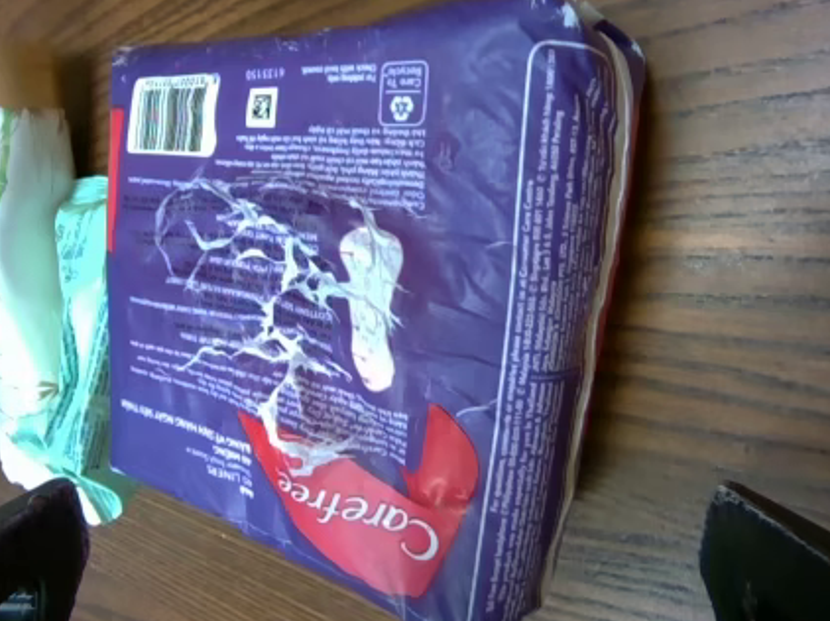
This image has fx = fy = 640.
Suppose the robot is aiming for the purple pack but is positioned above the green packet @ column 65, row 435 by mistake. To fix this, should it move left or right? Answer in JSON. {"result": "right"}
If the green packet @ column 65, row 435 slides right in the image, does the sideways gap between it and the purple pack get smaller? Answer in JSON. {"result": "yes"}
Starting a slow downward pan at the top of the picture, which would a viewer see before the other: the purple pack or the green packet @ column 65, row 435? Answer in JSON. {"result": "the purple pack"}
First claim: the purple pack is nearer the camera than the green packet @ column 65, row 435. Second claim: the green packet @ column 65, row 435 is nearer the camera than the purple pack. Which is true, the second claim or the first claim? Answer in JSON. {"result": "the first claim"}
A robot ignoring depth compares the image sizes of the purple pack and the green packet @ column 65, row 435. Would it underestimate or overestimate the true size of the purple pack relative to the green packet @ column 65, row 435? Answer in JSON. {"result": "overestimate"}
